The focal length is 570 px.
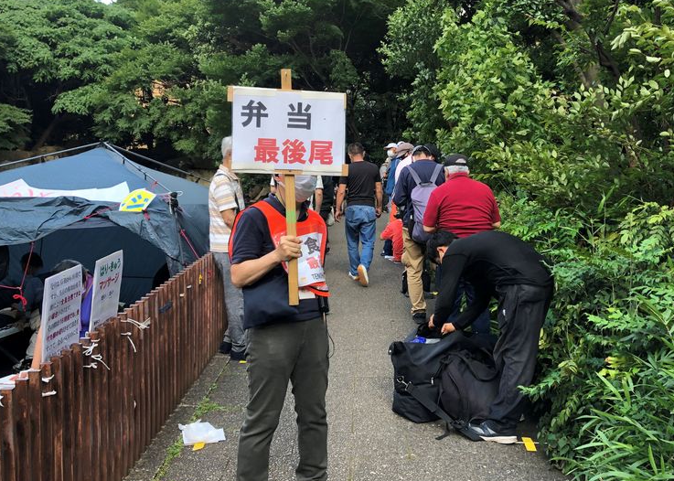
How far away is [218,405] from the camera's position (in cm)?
447

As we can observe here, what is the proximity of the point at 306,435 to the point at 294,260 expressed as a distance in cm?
97

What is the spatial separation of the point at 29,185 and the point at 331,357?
4.62m

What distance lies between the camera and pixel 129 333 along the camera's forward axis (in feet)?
11.5

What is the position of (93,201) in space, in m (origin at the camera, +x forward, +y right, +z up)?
(6.34, -2.71, 0.43)

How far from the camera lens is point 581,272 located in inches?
135

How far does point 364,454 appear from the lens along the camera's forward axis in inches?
148

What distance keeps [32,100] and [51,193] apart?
1975 centimetres

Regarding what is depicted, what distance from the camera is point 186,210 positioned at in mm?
7433

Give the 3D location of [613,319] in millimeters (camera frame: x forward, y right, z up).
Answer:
(3051, 1451, -416)

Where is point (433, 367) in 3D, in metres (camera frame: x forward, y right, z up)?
(4.05, 0.68, -0.89)

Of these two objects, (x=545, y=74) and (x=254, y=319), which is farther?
(x=545, y=74)

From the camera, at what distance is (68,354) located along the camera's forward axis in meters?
2.81

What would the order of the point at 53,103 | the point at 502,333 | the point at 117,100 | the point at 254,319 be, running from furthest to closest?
the point at 53,103
the point at 117,100
the point at 502,333
the point at 254,319

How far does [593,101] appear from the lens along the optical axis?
12.7 ft

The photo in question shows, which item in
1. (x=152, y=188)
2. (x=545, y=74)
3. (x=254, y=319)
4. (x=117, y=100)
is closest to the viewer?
(x=254, y=319)

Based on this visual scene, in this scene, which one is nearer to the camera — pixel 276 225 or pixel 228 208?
pixel 276 225

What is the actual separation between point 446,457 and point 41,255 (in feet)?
23.0

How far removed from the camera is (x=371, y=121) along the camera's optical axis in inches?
672

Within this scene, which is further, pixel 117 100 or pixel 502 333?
pixel 117 100

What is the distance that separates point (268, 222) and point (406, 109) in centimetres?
1393

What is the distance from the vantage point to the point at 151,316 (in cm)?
386

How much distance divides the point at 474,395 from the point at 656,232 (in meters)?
1.52
